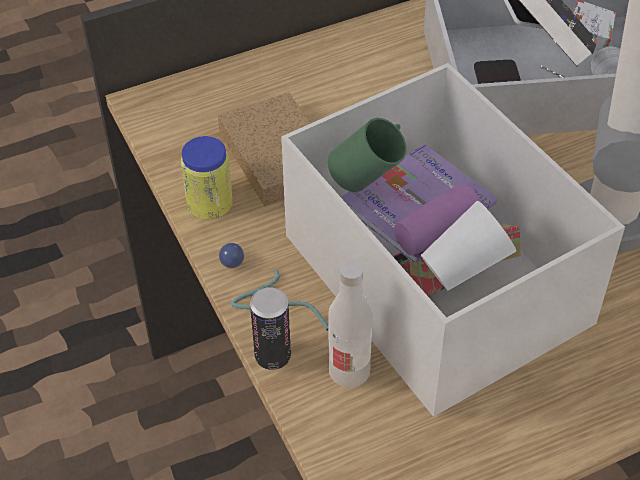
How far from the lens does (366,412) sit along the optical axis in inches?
63.07

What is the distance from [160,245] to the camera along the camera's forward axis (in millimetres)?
2396

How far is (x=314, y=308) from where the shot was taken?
1713mm

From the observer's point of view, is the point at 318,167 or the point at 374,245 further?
the point at 318,167

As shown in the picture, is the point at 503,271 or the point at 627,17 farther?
the point at 503,271

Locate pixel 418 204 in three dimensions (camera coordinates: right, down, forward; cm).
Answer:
(14.6, -5.2, 168.0)

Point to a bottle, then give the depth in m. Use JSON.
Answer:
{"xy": [350, 329], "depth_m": 1.524}

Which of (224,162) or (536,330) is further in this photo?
(224,162)

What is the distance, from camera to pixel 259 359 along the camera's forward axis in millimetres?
1637

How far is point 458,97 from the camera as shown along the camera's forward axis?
1.756 m

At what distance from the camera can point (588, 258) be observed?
1.534 m

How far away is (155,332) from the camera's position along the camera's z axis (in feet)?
8.525

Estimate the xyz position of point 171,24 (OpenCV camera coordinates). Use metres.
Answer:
(-0.261, -0.379, 1.999)

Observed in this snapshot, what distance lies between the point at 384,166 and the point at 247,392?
114.3cm

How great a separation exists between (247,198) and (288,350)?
13.24 inches

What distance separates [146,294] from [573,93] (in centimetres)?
106.2

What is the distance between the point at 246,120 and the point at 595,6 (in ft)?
2.239

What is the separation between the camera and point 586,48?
74.70 inches
